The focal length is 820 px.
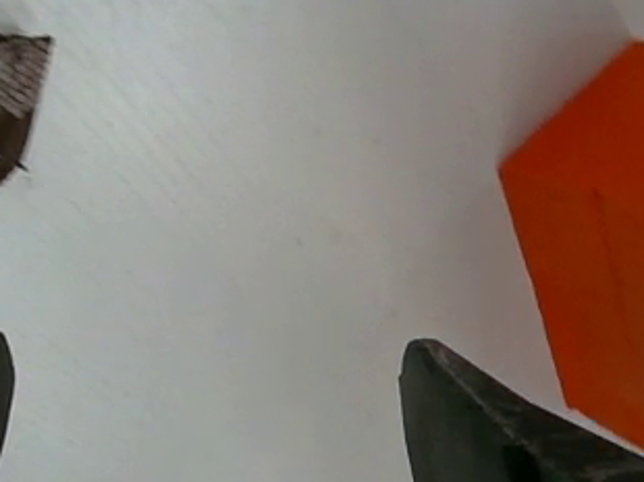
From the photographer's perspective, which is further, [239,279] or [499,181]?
[499,181]

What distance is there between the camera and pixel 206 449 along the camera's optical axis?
0.36 meters

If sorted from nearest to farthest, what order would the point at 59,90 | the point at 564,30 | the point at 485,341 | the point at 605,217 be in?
the point at 59,90 < the point at 605,217 < the point at 564,30 < the point at 485,341

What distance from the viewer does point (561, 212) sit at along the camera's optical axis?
0.40 m

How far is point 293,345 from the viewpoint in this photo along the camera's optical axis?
0.37 meters

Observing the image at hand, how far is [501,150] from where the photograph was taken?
41.2cm

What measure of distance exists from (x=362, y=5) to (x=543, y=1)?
0.359ft

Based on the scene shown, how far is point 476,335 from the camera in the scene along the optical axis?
452 millimetres

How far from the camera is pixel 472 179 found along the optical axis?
1.333 ft

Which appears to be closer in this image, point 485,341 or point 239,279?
point 239,279

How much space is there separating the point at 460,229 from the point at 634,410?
0.16 metres

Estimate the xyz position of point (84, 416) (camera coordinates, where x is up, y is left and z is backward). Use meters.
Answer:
(-0.069, 0.094, -0.311)

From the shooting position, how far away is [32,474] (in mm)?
305

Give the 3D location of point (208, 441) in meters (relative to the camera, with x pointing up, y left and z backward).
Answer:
(-0.089, 0.050, -0.357)

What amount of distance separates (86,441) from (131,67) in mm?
148

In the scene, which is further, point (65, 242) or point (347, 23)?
point (347, 23)

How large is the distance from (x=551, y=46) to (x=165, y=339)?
9.24 inches

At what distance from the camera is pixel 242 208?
1.068 ft

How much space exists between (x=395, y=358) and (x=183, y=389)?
0.12 meters

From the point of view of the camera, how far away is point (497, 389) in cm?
11.3

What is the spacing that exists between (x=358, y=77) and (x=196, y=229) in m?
0.09

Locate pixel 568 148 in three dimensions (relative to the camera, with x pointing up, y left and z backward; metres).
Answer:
(0.044, -0.117, -0.406)

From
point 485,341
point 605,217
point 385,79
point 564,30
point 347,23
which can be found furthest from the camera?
point 485,341
